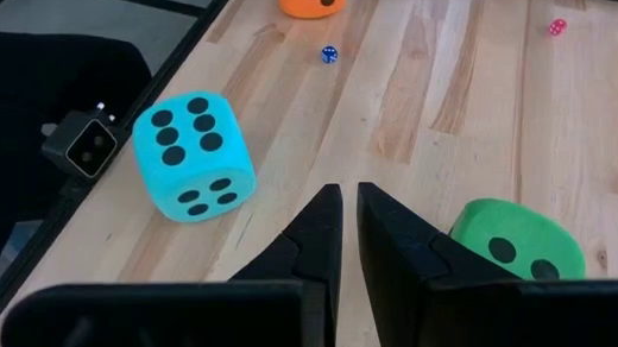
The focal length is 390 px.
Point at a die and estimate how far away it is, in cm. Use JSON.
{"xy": [191, 151], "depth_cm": 28.6}
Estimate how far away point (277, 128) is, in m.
0.394
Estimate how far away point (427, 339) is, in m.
0.061
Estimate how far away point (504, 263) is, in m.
0.240
